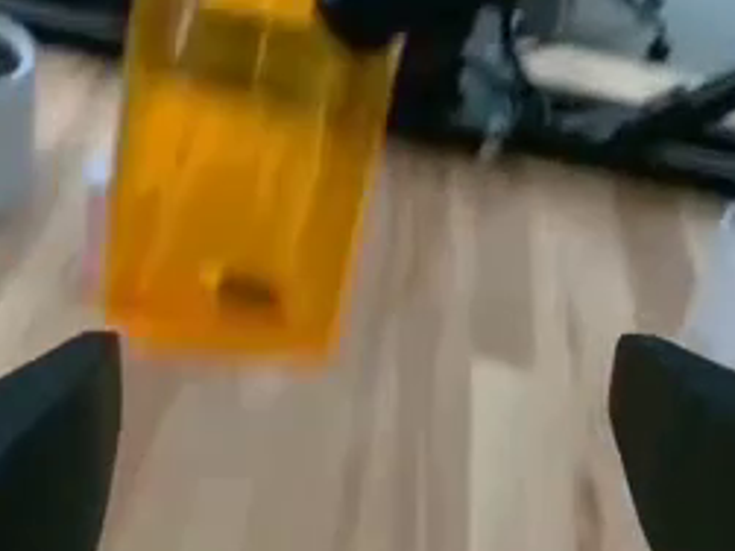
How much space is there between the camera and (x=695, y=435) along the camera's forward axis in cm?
9.3

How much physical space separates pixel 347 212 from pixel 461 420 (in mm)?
359

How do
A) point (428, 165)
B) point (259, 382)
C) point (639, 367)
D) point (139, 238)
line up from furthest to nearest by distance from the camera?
point (428, 165) > point (259, 382) > point (639, 367) > point (139, 238)

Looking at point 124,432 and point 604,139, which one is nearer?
point 124,432

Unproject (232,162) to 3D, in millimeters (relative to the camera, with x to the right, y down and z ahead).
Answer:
(-12, -10, 82)

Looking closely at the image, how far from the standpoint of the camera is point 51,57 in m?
0.610

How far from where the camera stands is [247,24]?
0.259 feet

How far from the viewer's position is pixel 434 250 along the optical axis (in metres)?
0.535

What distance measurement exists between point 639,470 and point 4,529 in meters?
0.065

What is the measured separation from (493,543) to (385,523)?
4.4cm

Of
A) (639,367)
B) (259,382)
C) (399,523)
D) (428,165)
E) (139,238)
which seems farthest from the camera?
(428,165)

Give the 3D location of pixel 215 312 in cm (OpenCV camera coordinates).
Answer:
(-1.4, 0.3, 8.4)

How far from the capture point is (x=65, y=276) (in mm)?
457

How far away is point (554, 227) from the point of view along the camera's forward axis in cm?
57.8

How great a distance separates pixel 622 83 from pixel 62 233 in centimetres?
43.8

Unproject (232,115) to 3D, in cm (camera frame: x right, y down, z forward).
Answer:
(-1.2, -1.4, 8.1)

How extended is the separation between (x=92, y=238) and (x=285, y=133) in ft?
1.385

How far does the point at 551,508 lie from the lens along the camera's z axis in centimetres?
41.2

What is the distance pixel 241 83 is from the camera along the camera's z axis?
8.0cm

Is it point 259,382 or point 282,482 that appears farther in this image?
point 259,382

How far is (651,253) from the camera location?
57.6 centimetres

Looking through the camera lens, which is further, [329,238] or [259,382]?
[259,382]

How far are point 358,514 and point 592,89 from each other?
378mm
